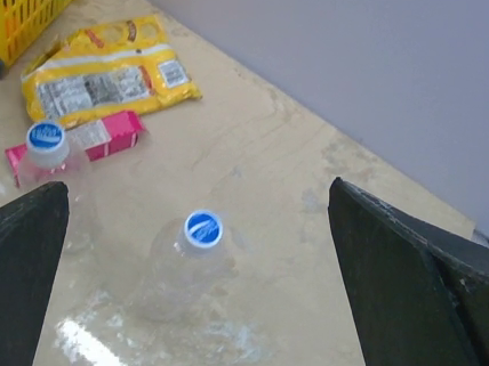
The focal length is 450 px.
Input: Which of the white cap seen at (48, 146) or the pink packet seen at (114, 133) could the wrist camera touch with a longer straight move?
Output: The pink packet
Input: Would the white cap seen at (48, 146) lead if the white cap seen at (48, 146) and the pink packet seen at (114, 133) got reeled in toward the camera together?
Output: Yes
